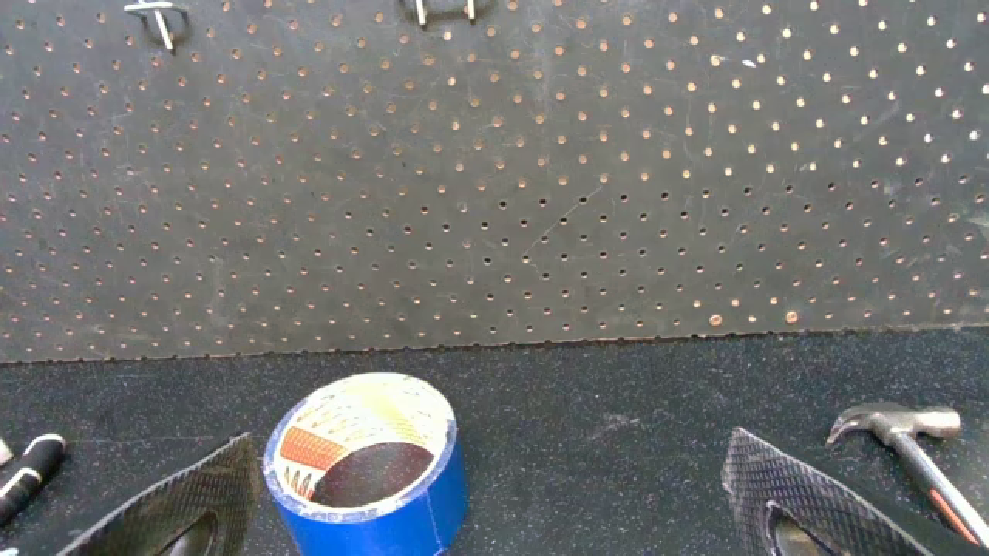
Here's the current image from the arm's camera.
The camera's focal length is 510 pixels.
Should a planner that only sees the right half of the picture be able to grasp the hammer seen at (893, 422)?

yes

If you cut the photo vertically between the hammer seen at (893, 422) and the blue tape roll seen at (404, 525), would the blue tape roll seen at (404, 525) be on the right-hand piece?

no

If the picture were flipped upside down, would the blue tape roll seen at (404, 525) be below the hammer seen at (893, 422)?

no

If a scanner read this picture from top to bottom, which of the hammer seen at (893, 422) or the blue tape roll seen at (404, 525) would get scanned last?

the blue tape roll

